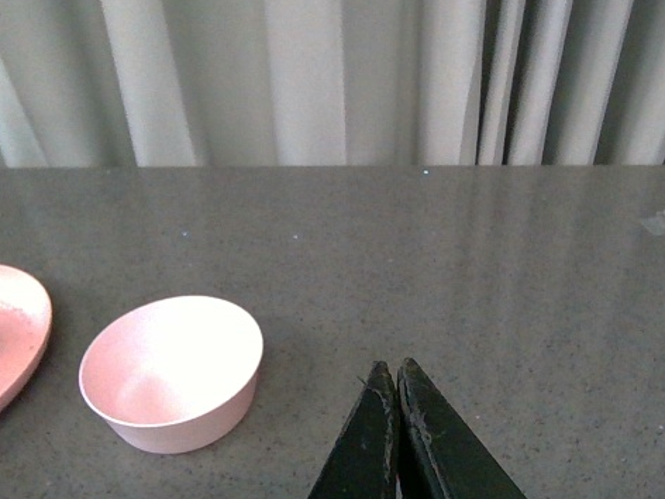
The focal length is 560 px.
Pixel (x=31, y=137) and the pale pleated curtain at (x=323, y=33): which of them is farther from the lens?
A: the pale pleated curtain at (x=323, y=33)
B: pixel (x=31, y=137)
B
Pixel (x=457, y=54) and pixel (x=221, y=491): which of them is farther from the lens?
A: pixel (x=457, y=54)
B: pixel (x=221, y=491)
A
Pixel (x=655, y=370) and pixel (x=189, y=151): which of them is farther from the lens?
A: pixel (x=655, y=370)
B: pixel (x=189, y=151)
B
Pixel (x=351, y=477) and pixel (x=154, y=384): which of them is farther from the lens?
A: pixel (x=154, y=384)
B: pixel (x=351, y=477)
A
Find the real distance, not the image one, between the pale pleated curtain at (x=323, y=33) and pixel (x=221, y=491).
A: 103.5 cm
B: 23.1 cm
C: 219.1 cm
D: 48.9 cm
D
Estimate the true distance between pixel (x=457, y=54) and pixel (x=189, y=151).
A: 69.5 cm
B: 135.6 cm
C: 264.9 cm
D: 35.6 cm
D
